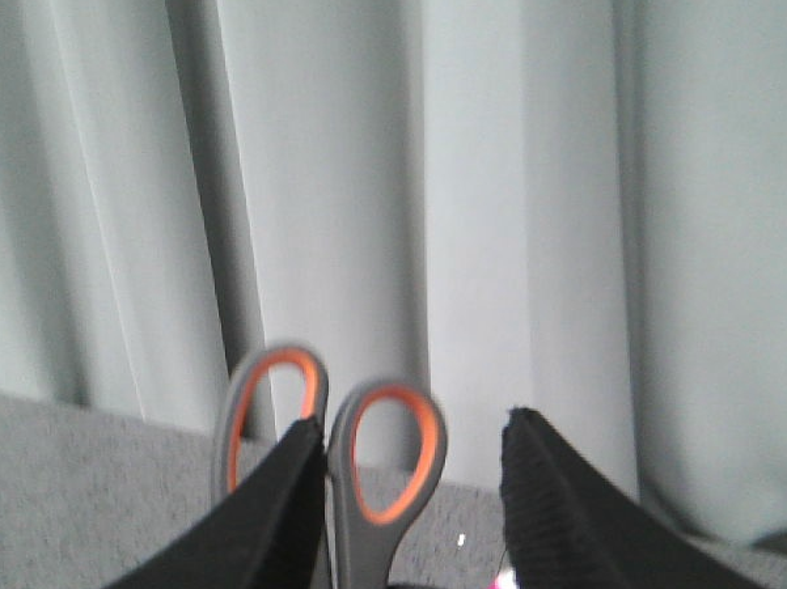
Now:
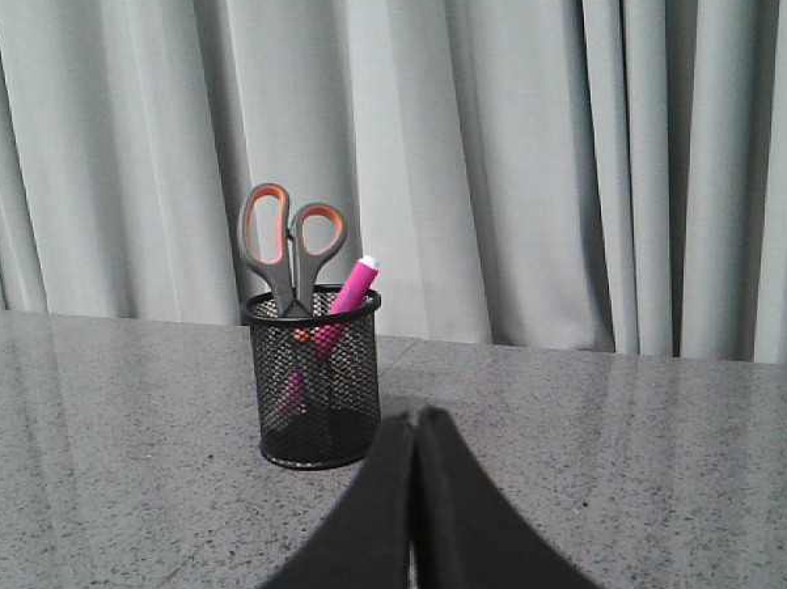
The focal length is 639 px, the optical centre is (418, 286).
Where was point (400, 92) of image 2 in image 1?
[522, 101]
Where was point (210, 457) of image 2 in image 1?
out of view
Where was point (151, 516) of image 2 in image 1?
out of view
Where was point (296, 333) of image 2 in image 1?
out of view
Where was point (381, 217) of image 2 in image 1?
[467, 305]
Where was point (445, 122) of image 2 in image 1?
[598, 155]
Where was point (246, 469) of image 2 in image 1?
out of view
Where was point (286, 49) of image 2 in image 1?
[310, 9]
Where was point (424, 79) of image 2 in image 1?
[570, 77]
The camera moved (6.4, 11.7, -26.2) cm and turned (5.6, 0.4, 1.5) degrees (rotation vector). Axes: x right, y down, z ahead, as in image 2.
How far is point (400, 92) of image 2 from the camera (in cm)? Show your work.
In image 1: (522, 101)
Lens distortion: small
With the camera's turn undone = (522, 101) rotated by (-5.6, -0.4, -1.5) degrees = (511, 165)
Disparity in x = 511 − 400 = 111 px
Pixels from centre = 511 − 418 = 93 px
Depth = (focal length × move right − pixels from centre × move ahead) / disparity = (639 × 6.4 − 93 × (-26.2)) / 111 = (4089.6 − (-2436.6)) / 111 = 6526.2 / 111 = 58.8 cm
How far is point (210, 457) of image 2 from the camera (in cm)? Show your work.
In image 1: out of view, so can't triangulate
Estimated depth ≈ 41.9 cm
